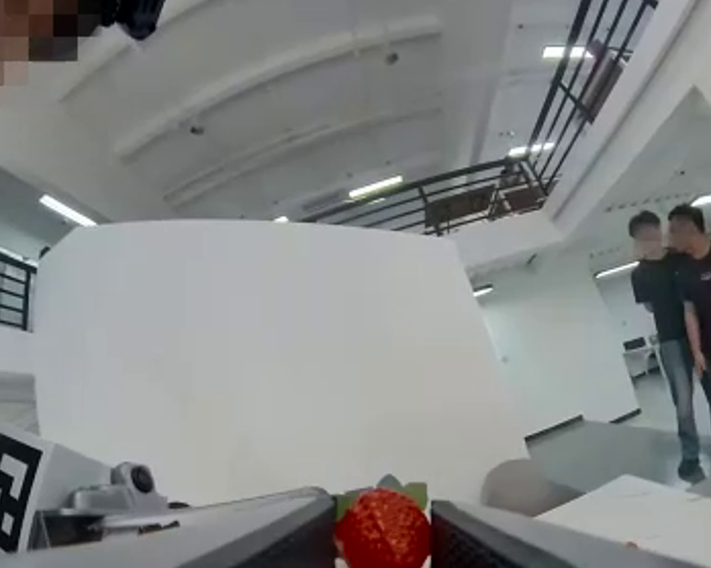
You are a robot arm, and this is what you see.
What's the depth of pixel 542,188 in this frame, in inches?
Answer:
146.2 in
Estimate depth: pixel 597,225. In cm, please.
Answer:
375.6 cm
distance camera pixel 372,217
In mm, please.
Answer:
4916 mm
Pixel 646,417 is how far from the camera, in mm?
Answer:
3041 mm
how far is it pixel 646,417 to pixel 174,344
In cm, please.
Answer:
571.8 cm
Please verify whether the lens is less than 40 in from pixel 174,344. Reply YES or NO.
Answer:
NO
